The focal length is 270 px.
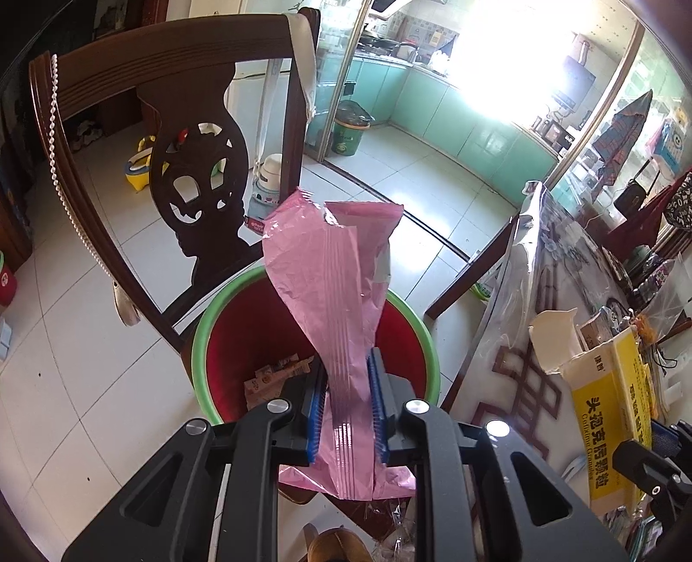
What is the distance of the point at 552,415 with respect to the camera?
7.27 inches

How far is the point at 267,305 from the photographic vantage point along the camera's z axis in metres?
0.319

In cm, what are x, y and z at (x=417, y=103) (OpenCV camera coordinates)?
(70.8, -187.5, 210.4)

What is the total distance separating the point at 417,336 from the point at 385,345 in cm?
6.3

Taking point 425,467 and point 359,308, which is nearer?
point 425,467

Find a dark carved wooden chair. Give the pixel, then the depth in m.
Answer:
(199, 143), 0.280 m

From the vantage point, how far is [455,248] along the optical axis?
4.867 feet

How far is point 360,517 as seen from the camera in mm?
204

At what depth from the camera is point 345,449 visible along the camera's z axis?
90 mm

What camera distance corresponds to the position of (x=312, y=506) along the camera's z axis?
63.3 centimetres

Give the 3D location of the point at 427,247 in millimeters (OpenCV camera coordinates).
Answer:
(451, -245, 1416)

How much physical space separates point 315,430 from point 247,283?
8.84 inches

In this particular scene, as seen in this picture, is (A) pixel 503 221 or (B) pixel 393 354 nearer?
(B) pixel 393 354

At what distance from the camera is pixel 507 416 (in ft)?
0.573

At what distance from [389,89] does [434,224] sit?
1507 millimetres

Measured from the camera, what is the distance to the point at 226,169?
348 mm

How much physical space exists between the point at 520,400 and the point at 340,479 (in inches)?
7.37

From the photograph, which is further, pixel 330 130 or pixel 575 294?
pixel 330 130
